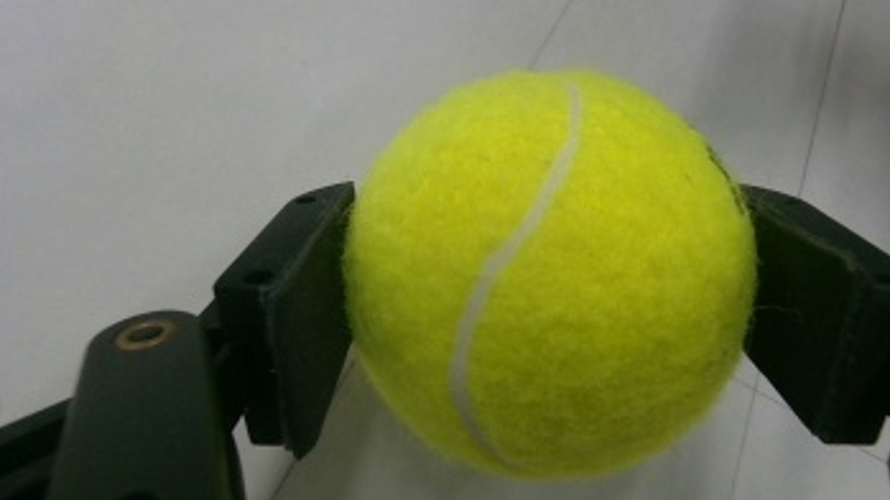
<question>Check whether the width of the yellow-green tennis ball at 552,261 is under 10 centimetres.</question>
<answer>Yes</answer>
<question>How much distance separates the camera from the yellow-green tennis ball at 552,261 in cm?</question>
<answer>7.1</answer>
